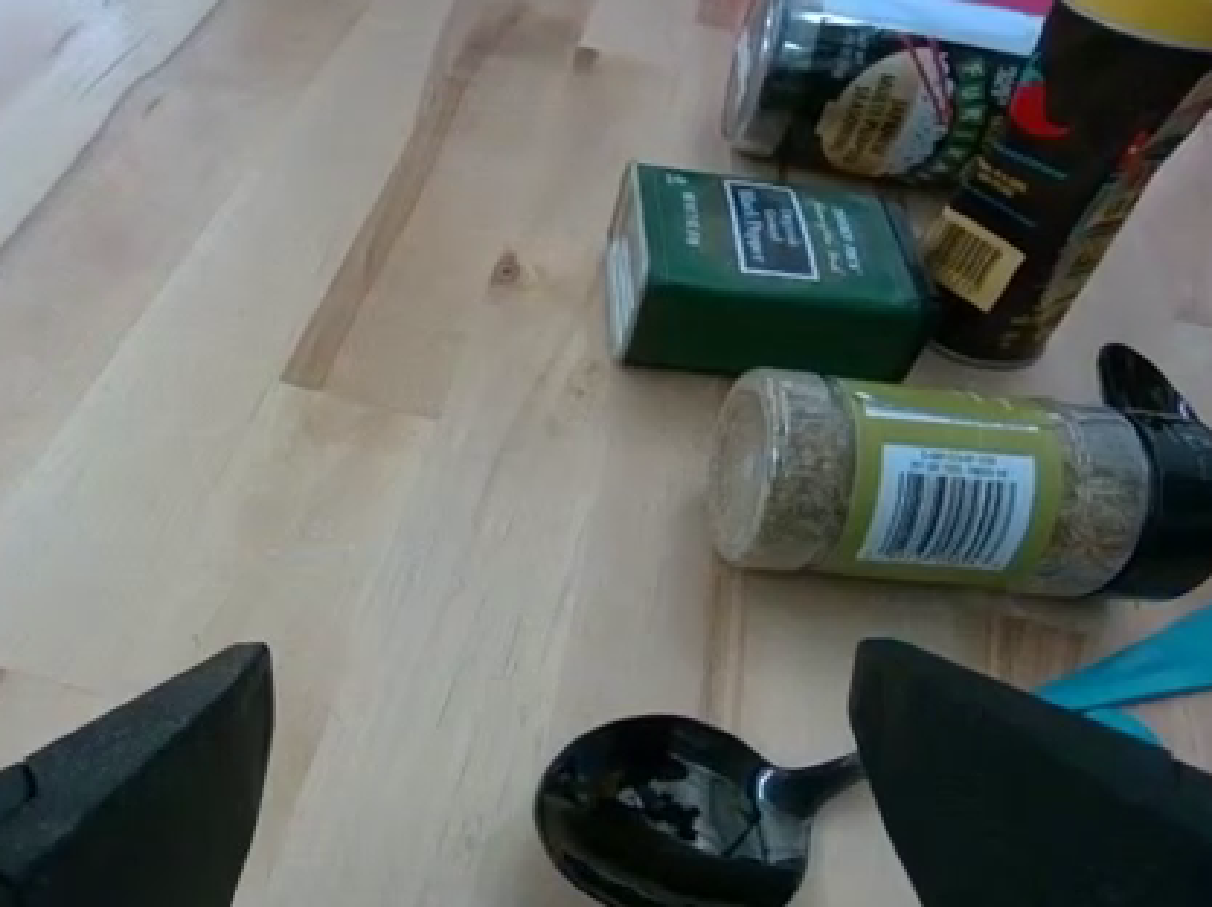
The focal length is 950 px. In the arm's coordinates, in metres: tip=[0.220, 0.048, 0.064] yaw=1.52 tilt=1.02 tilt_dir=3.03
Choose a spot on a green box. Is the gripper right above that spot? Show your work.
Green box: at (762, 265)
Spot straight below the gripper: (496, 891)
Error right in the picture ≈ 0.069 m
Error up in the picture ≈ 0.151 m
Picture right, in the arm's axes = (cos(yaw), sin(yaw)) = (cos(1.52), sin(1.52)) = (0.051, 0.999)
Picture up, in the arm's axes = (-sin(yaw), cos(yaw)) = (-0.999, 0.051)
Move = error right · picture right + error up · picture up = 0.069 · (0.051, 0.999) + 0.151 · (-0.999, 0.051) = (-0.147, 0.077) m
Goal = tip + move = (0.220, 0.048) + (-0.147, 0.077) = (0.073, 0.125) m
Distance to move = √((-0.147)² + 0.077²) = 0.166 m
Lined up (within 0.02 m)? 0.166 ≥ 0.02, so no
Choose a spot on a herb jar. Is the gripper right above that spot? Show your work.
Herb jar: at (969, 484)
Spot straight below the gripper: (496, 891)
Error right in the picture ≈ 0.096 m
Error up in the picture ≈ 0.072 m
Picture right, in the arm's axes = (cos(yaw), sin(yaw)) = (cos(1.52), sin(1.52)) = (0.051, 0.999)
Picture up, in the arm's axes = (-sin(yaw), cos(yaw)) = (-0.999, 0.051)
Move = error right · picture right + error up · picture up = 0.096 · (0.051, 0.999) + 0.072 · (-0.999, 0.051) = (-0.067, 0.100) m
Goal = tip + move = (0.220, 0.048) + (-0.067, 0.100) = (0.153, 0.148) m
Distance to move = √((-0.067)² + 0.100²) = 0.120 m
Lined up (within 0.02 m)? 0.120 ≥ 0.02, so no
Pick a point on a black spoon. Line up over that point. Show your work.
Black spoon: at (669, 821)
Spot straight below the gripper: (496, 891)
Error right in the picture ≈ 0.027 m
Error up in the picture ≈ 0.004 m
Picture right, in the arm's axes = (cos(yaw), sin(yaw)) = (cos(1.52), sin(1.52)) = (0.051, 0.999)
Picture up, in the arm's axes = (-sin(yaw), cos(yaw)) = (-0.999, 0.051)
Move = error right · picture right + error up · picture up = 0.027 · (0.051, 0.999) + 0.004 · (-0.999, 0.051) = (-0.003, 0.027) m
Goal = tip + move = (0.220, 0.048) + (-0.003, 0.027) = (0.217, 0.075) m
Distance to move = √((-0.003)² + 0.027²) = 0.027 m
Lined up already (within 0.02 m)? 0.027 ≥ 0.02, so no
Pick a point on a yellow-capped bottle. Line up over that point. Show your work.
Yellow-capped bottle: at (1076, 161)
Spot straight below the gripper: (496, 891)
Error right in the picture ≈ 0.142 m
Error up in the picture ≈ 0.160 m
Picture right, in the arm's axes = (cos(yaw), sin(yaw)) = (cos(1.52), sin(1.52)) = (0.051, 0.999)
Picture up, in the arm's axes = (-sin(yaw), cos(yaw)) = (-0.999, 0.051)
Move = error right · picture right + error up · picture up = 0.142 · (0.051, 0.999) + 0.160 · (-0.999, 0.051) = (-0.153, 0.150) m
Goal = tip + move = (0.220, 0.048) + (-0.153, 0.150) = (0.067, 0.198) m
Distance to move = √((-0.153)² + 0.150²) = 0.214 m
Lined up already (within 0.02 m)? 0.214 ≥ 0.02, so no
